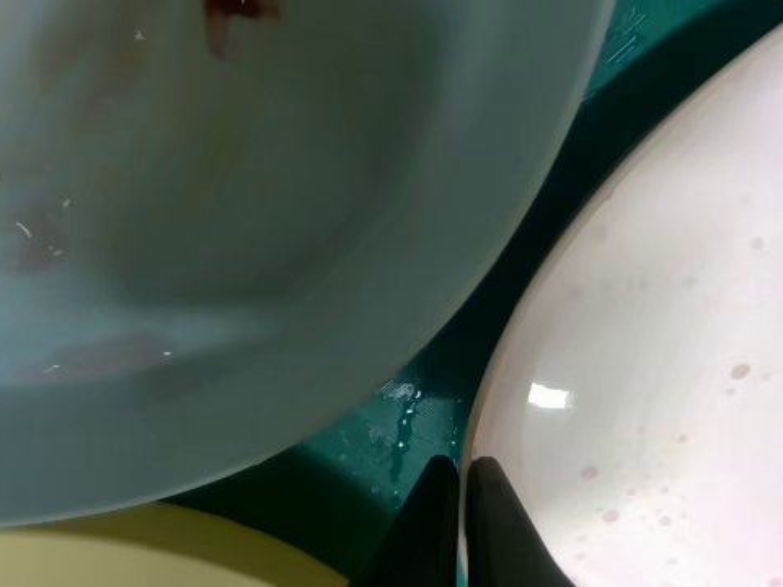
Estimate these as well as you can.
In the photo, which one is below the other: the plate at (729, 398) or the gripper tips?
the gripper tips

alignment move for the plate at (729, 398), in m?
0.057 meters to the right, 0.003 meters up

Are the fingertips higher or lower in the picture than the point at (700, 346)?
lower

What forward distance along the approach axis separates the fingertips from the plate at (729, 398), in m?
~0.020 meters

